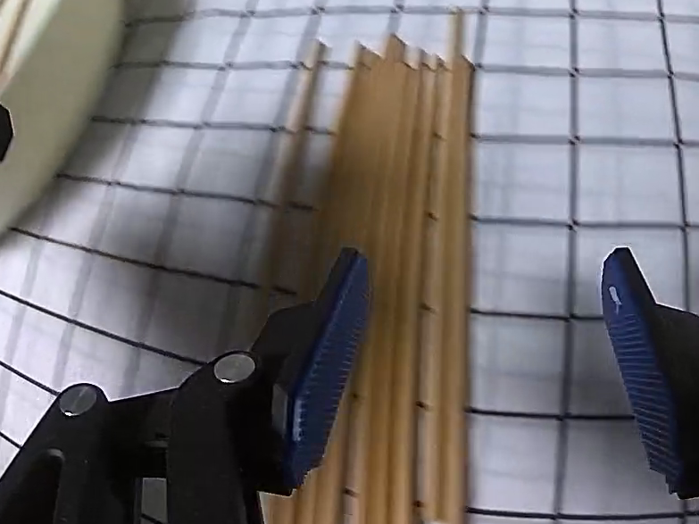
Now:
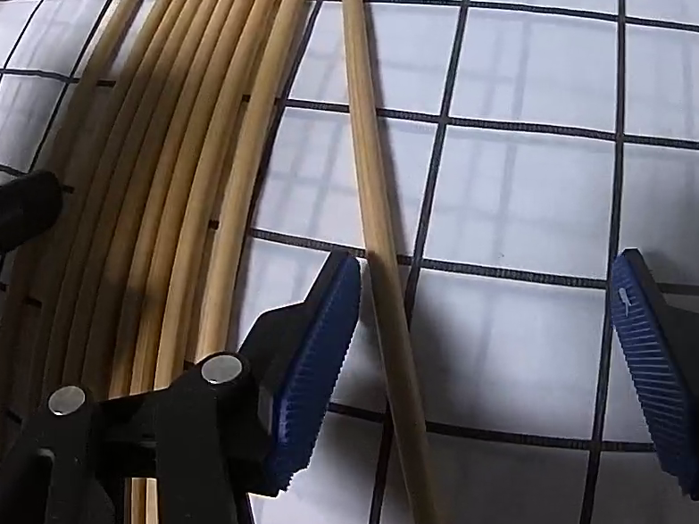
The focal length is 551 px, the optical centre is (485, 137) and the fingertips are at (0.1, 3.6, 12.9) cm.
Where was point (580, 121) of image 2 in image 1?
[656, 217]
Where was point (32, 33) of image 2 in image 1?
[204, 159]
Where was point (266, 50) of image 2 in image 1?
[438, 181]
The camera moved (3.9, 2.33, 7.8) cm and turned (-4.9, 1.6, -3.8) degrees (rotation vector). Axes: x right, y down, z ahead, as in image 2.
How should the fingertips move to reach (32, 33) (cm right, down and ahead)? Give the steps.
Match in image 1: (204, 159)
Lens distortion: too large to triangulate
Depth ≈ 16.8 cm
Right of the camera ≈ -18.9 cm
Down from the camera ≈ -4.4 cm
From the fingertips = (right, down, depth) - fingertips = (-18.9, -4.4, 16.8) - (0.1, 3.6, 12.9) = (-19.0, -8.0, 3.9) cm
Between the fingers? no
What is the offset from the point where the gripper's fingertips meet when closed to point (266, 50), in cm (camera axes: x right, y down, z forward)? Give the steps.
Match in image 1: (438, 181)
Lens distortion: too large to triangulate
Depth ≈ 15.7 cm
Right of the camera ≈ -6.7 cm
Down from the camera ≈ -2.7 cm
From the fingertips = (right, down, depth) - fingertips = (-6.7, -2.7, 15.7) - (0.1, 3.6, 12.9) = (-6.8, -6.3, 2.8) cm
Between the fingers? no
